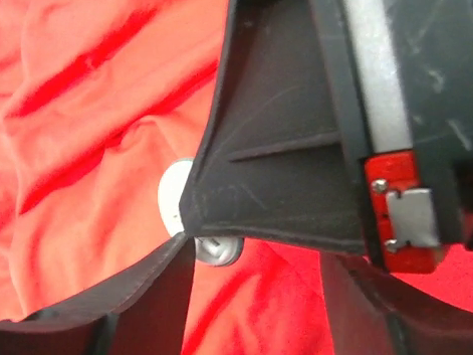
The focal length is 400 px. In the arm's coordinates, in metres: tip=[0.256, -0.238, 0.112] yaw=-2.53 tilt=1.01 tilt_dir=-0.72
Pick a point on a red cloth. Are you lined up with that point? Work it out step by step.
Red cloth: at (79, 94)
Going straight down, the gripper lands at: (256, 241)
Gap right in the picture ≈ -0.180 m
Gap up in the picture ≈ 0.107 m
Picture right, in the arm's axes = (cos(yaw), sin(yaw)) = (cos(-2.53), sin(-2.53)) = (-0.819, -0.574)
Picture up, in the arm's axes = (-sin(yaw), cos(yaw)) = (0.574, -0.819)
Move = gap right × picture right + gap up × picture up = -0.180 × (-0.819, -0.574) + 0.107 × (0.574, -0.819) = (0.209, 0.016) m
Goal = tip + move = (0.256, -0.238) + (0.209, 0.016) = (0.465, -0.222) m
Distance to move = √(0.209² + 0.016²) = 0.210 m
Lined up (within 0.02 m)? 0.210 ≥ 0.02, so no
